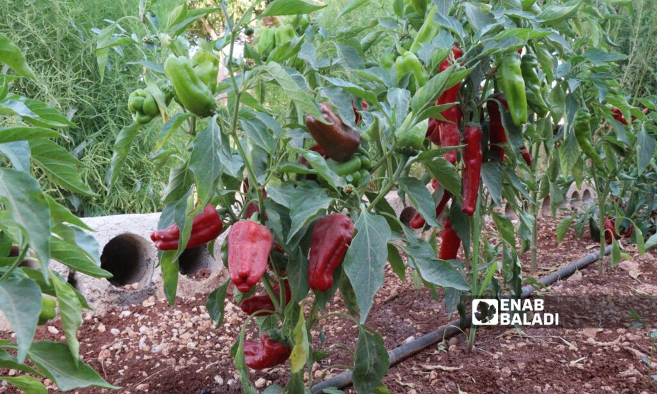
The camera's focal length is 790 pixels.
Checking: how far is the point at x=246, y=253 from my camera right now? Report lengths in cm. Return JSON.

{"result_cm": 95.8}

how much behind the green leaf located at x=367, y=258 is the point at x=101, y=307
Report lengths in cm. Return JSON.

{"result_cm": 70.2}

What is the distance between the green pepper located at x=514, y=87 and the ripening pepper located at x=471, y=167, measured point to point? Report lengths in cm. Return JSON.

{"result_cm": 14.0}

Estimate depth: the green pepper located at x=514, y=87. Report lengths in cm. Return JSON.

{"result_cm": 118.0}

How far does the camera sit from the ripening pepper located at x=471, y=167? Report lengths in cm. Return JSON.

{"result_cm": 123.3}

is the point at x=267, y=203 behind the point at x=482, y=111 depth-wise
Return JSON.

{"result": false}

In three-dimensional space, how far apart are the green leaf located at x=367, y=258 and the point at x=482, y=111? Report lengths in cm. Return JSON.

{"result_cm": 47.9}

